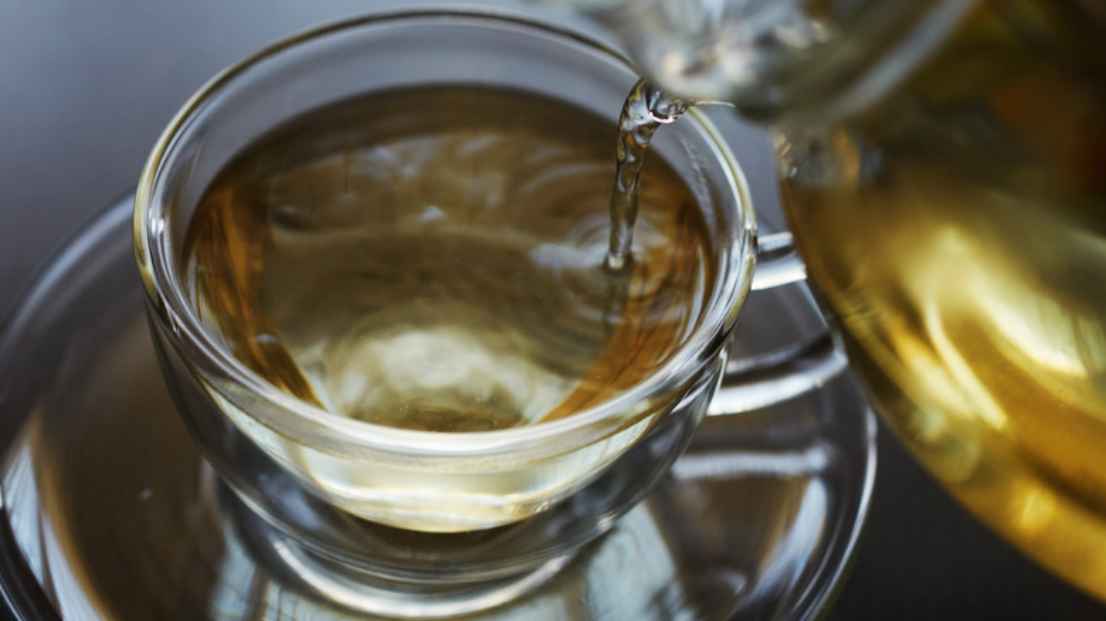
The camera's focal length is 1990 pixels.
dist the amber tea liquid at (443,263) to the pouring stream of tea at (631,160)?
(A) 0.8 inches (B) 1.7 inches

(B) 1.7 inches

i wonder if the cup rim at (400,437) is wider than 2 inches
(A) No (B) Yes

(B) Yes

Which one is more in the foreground, the cup rim at (400,437) or the amber tea liquid at (443,263)?
(A) the amber tea liquid (B) the cup rim

(B) the cup rim

Between the cup rim at (400,437) and the glass handle at (781,360), how far is it?
(A) 2.3 inches (B) 4.2 inches

(B) 4.2 inches

Tell me how far into the scene the glass handle at (781,360) sits, measured from the camera.
(A) 4.5 inches (B) 7.9 inches (C) 14.0 inches

(C) 14.0 inches

